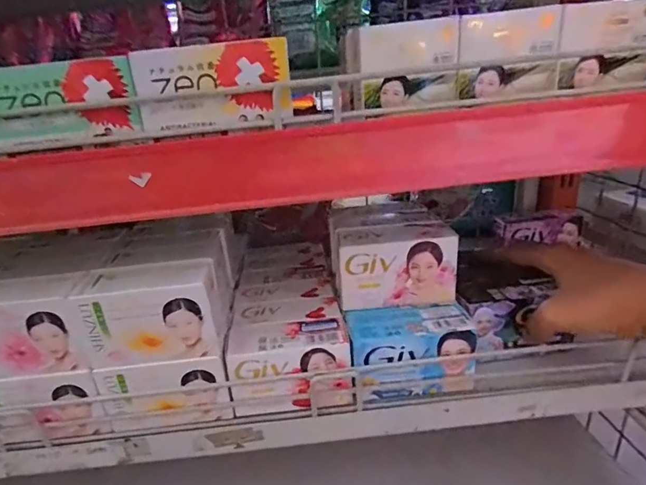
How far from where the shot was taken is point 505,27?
26.7 centimetres

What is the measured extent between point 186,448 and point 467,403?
0.729 ft

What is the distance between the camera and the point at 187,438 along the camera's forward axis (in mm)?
315

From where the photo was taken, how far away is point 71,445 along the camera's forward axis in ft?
0.996

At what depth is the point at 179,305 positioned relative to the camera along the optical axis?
0.898ft

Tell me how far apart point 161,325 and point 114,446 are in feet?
0.375

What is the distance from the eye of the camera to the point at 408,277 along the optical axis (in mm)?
338

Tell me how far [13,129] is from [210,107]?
0.112 meters

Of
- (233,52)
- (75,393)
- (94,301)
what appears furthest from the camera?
(75,393)

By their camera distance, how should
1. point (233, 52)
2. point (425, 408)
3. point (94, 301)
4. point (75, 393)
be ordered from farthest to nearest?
point (425, 408) → point (75, 393) → point (94, 301) → point (233, 52)

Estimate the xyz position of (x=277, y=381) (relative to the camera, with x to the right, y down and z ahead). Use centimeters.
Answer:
(-3.5, 10.4, 31.1)

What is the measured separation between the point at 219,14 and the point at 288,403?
62.7cm

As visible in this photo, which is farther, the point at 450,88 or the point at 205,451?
the point at 205,451

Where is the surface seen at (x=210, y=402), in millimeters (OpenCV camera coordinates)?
(-86, 121, 309)

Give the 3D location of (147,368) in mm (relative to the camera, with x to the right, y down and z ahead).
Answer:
(-126, 91, 290)

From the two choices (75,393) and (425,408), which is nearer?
(75,393)

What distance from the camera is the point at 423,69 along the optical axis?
0.263m

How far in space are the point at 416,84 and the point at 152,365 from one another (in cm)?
26.0

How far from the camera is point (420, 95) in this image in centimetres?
27.0

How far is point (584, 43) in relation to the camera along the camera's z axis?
10.70 inches

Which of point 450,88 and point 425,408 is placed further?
point 425,408

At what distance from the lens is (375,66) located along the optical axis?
9.83 inches
